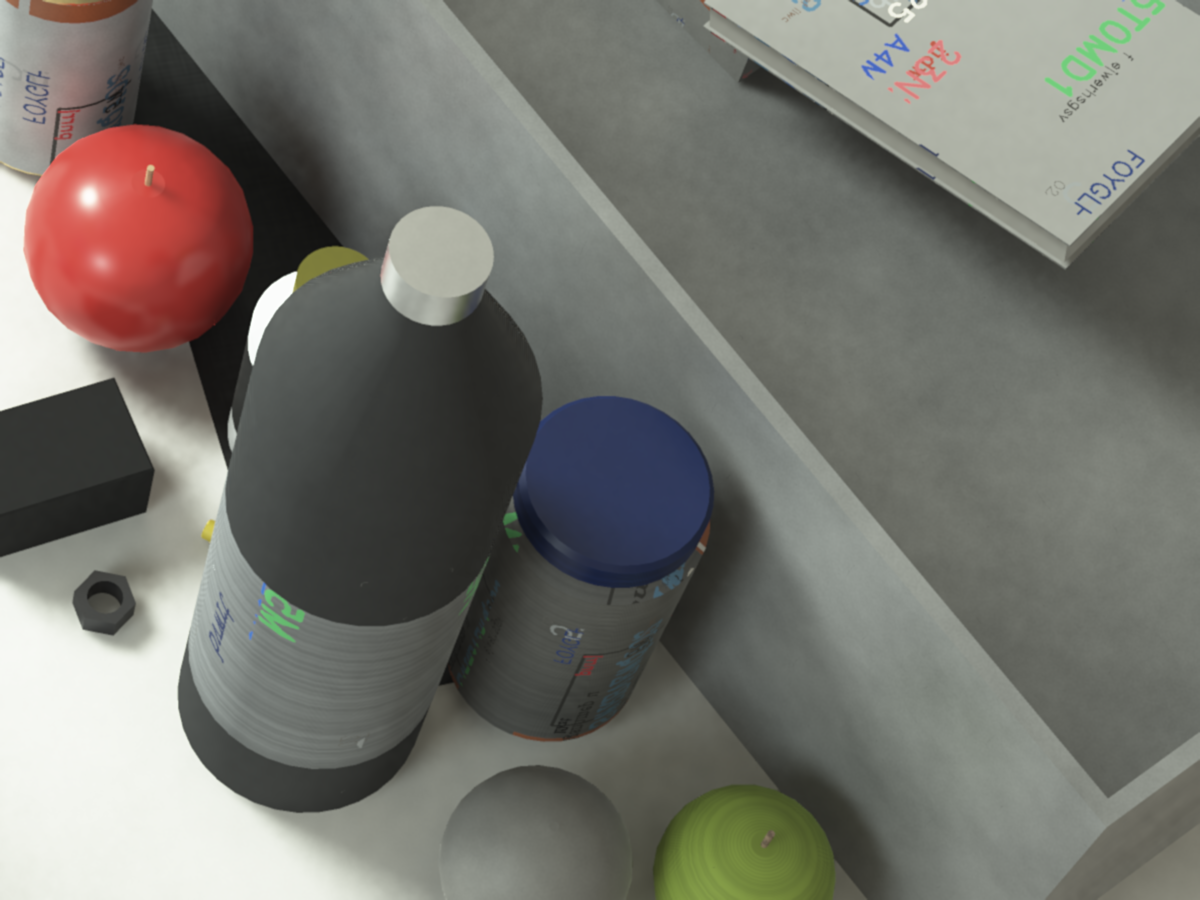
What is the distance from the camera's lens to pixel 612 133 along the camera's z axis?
1.421 m

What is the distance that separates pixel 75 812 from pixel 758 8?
410 millimetres

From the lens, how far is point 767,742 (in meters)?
1.293

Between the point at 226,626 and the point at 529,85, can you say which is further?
the point at 529,85

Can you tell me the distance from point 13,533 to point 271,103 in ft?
0.666

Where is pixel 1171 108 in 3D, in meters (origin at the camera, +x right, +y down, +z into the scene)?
(0.217, -0.130, 1.363)

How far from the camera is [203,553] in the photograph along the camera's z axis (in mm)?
1302

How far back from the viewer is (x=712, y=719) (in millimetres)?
1312

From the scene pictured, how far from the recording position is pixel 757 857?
122.5 centimetres

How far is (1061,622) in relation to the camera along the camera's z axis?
1.357 metres

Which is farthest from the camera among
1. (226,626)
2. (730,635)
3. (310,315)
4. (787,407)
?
(787,407)

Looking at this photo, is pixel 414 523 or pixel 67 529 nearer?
pixel 414 523

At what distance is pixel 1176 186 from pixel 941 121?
150 millimetres

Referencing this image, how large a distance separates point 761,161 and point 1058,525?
0.189 meters

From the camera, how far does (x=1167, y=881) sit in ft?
4.325

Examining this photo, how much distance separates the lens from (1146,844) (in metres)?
1.264

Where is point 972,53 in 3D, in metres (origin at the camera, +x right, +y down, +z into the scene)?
(0.143, -0.152, 1.378)

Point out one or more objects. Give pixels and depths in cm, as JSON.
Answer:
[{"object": "ball", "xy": [535, 840], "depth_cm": 120.4}, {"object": "jar", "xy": [584, 569], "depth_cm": 117.5}]
